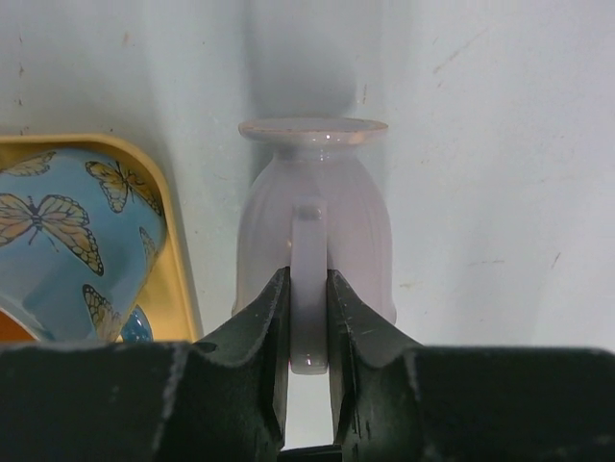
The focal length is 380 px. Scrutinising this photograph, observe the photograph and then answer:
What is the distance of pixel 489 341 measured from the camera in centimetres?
28.4

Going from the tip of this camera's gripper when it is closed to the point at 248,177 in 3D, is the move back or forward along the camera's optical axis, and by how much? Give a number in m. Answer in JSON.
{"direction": "forward", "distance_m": 0.062}

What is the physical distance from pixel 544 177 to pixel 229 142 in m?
0.187

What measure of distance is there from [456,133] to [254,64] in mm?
115

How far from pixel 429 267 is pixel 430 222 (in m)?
0.033

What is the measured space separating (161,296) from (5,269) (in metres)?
0.136

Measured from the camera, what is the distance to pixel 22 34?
17.2 cm

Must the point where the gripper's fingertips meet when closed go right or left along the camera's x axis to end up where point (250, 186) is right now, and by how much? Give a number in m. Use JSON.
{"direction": "left", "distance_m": 0.034}

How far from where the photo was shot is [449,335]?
278 millimetres

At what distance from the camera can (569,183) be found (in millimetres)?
228

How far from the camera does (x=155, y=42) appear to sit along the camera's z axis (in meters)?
0.177

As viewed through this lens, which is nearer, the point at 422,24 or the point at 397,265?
the point at 422,24

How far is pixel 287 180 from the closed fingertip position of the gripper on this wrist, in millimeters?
55

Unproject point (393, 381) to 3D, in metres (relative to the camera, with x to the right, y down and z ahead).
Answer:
(0.009, 0.015, 0.039)

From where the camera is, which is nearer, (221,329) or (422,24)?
(221,329)

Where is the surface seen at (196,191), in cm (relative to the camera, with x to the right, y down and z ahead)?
(-6.5, -2.4, 21.2)

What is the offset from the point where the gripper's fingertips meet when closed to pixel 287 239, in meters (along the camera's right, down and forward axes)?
(-0.010, -0.014, 0.019)

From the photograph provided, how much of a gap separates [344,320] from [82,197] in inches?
4.84

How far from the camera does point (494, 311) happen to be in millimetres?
271

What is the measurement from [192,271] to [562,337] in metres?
0.281

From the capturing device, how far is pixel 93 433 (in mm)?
30

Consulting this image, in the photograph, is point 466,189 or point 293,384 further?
point 293,384

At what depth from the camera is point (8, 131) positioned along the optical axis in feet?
0.625

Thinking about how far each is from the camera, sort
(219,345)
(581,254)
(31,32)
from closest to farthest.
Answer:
1. (219,345)
2. (31,32)
3. (581,254)

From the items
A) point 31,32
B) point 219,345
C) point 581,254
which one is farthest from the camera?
point 581,254

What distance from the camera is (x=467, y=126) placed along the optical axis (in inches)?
8.16

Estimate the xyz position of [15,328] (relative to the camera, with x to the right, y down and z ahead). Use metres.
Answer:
(-0.134, 0.043, 0.169)
